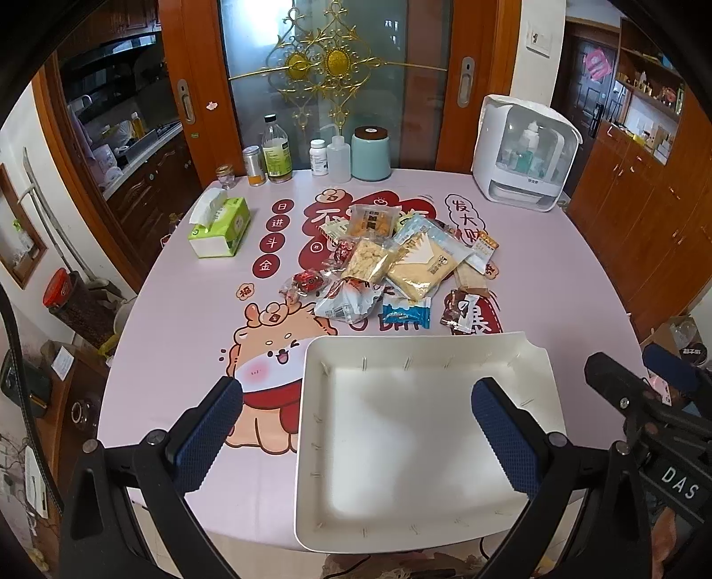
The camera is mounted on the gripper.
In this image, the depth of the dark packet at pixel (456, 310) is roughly 43.0 cm.
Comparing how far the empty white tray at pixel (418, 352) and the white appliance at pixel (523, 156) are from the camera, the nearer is the empty white tray.
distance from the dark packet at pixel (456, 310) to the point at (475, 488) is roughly 28.1 cm
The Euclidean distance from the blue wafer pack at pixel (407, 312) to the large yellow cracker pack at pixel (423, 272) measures 7.6 cm.
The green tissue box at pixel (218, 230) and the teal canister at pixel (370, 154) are 41.6 cm apart.
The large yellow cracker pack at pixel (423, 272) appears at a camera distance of 44.3 cm.
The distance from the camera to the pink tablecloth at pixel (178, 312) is 44.5 cm.
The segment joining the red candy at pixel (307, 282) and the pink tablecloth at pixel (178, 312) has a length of 26.4 cm.
